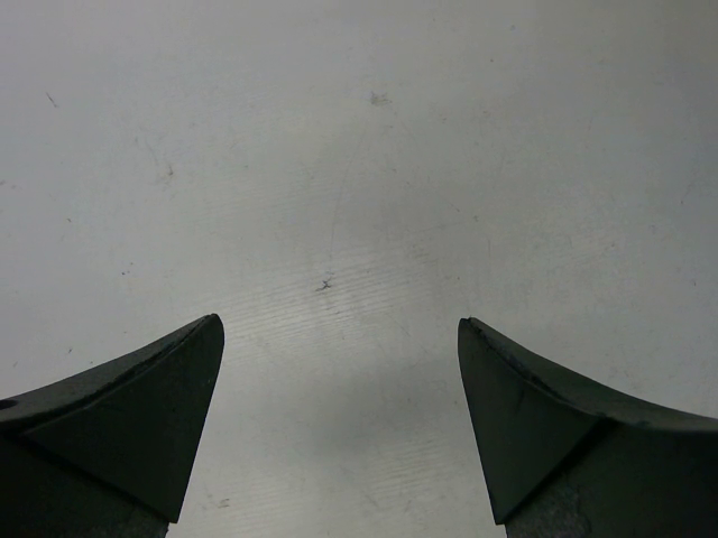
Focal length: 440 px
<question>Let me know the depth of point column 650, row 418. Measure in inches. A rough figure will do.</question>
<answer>About 3 in.</answer>
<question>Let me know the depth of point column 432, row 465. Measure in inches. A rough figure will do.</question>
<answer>About 13 in.</answer>
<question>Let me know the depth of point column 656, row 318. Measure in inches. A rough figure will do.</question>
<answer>About 14 in.</answer>
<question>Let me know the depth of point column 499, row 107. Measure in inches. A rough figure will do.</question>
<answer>About 15 in.</answer>
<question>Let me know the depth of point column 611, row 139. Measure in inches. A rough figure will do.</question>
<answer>About 15 in.</answer>
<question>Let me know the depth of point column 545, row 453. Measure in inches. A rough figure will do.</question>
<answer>About 3 in.</answer>
